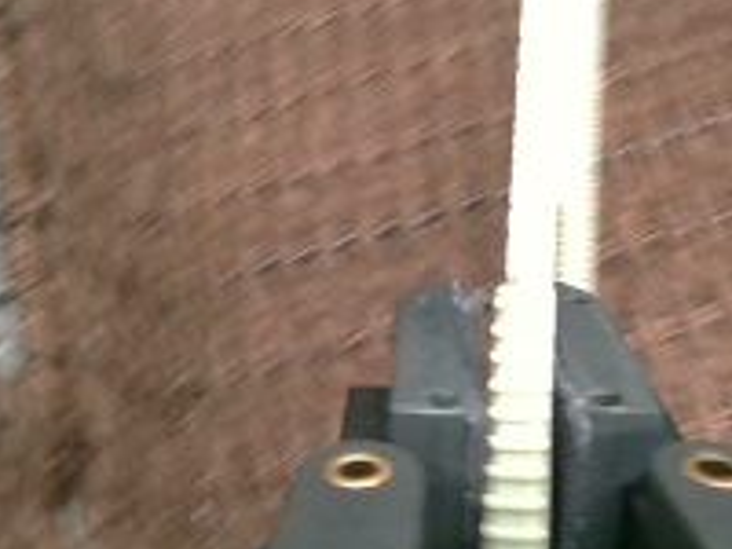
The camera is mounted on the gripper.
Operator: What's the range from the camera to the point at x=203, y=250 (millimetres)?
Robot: 220mm
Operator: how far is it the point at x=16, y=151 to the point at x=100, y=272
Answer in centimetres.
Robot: 3.7cm
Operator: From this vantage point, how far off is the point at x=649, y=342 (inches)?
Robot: 7.9in
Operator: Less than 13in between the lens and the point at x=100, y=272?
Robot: Yes
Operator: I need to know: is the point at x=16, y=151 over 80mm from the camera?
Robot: Yes
